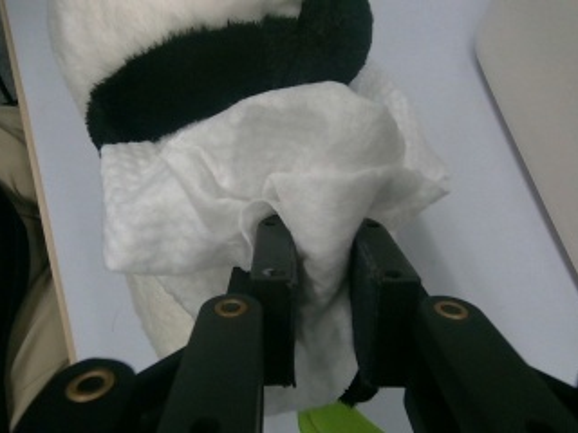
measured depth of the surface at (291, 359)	7.6 centimetres
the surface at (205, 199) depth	9.1 centimetres
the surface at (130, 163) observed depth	11.4 centimetres
